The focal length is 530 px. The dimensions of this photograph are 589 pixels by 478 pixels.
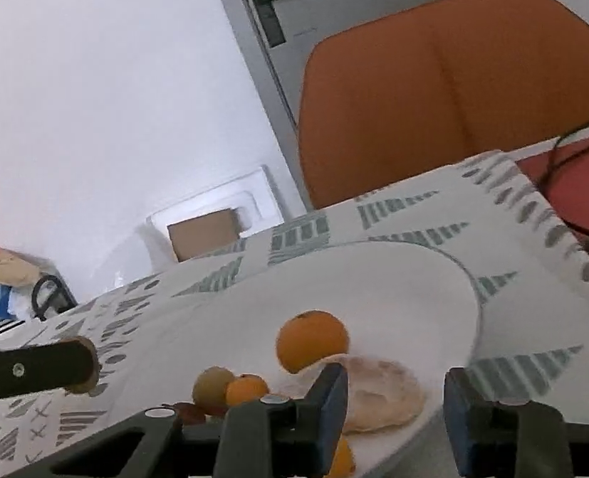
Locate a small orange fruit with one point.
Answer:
(341, 460)

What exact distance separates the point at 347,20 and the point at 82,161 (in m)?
0.974

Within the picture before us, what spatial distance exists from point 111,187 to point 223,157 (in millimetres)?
413

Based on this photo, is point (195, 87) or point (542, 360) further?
point (195, 87)

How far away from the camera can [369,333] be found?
0.879ft

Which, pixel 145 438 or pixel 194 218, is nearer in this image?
pixel 145 438

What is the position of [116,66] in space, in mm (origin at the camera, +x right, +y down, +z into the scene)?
(-591, -548, 1592)

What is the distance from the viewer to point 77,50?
1.588 meters

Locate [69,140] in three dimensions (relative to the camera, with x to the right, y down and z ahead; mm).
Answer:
(-778, -331, 1681)

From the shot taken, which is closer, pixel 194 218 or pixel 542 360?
pixel 542 360

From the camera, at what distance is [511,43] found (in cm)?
54.9

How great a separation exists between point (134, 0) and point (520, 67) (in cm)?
136.9

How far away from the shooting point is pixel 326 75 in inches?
24.18

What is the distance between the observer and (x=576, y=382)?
0.624ft

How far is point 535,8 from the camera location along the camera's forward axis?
0.538 m

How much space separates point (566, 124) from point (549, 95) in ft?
0.128

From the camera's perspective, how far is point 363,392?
0.726ft

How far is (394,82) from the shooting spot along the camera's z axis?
0.590m
